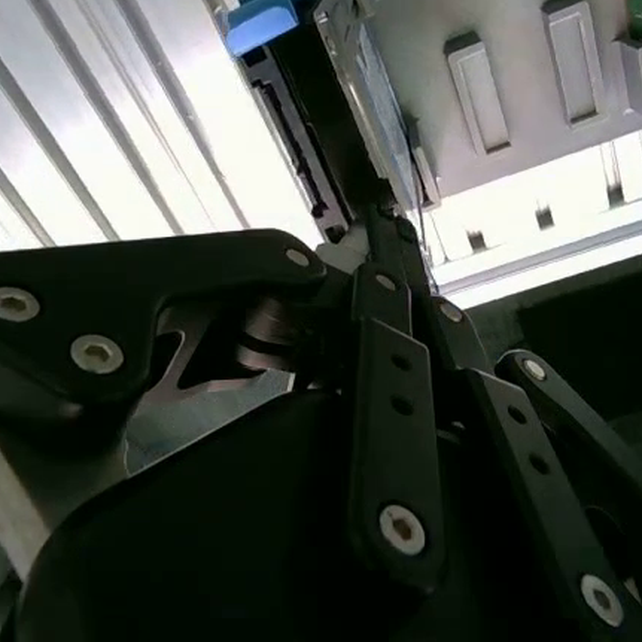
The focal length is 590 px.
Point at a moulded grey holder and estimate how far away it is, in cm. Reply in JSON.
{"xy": [568, 17], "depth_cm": 26.3}
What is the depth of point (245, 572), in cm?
6.1
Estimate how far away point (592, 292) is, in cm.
128.4
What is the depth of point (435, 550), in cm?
6.5
